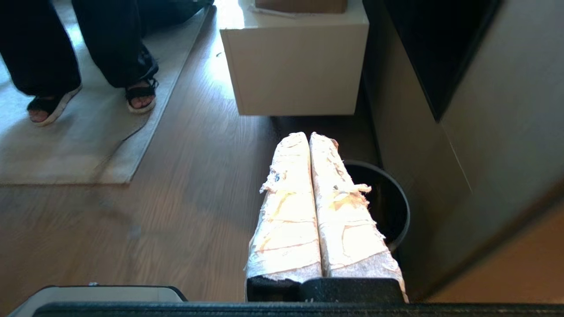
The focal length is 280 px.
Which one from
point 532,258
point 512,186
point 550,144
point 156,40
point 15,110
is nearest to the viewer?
point 550,144

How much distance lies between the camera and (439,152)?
0.504m

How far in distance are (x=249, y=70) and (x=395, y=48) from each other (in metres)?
0.405

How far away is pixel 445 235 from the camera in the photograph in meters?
0.466

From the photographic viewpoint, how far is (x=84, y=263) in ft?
2.558

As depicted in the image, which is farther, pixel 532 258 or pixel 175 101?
pixel 175 101

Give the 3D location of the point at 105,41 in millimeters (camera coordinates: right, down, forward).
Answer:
(-644, -435, 1038)

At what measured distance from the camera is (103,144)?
1.067 meters

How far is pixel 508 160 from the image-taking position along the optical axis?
323 millimetres

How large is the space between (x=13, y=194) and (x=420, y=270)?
4.022ft

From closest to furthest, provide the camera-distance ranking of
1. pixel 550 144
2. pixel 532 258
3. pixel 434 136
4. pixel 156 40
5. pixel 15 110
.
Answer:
pixel 550 144
pixel 532 258
pixel 434 136
pixel 15 110
pixel 156 40

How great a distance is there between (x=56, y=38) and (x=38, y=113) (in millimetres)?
309

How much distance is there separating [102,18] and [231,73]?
56.5 centimetres

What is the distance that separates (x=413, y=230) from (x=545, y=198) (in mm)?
354

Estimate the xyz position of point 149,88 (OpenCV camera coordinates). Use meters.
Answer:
(-0.553, -0.297, 1.187)

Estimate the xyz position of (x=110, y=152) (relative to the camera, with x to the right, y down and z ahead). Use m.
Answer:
(-0.626, -0.028, 1.039)

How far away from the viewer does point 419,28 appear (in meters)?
0.594

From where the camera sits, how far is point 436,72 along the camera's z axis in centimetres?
51.8

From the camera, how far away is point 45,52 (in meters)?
1.069

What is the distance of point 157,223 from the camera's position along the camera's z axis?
849mm

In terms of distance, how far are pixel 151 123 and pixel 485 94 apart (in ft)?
3.587

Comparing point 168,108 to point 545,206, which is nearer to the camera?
point 545,206

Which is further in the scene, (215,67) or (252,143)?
(215,67)
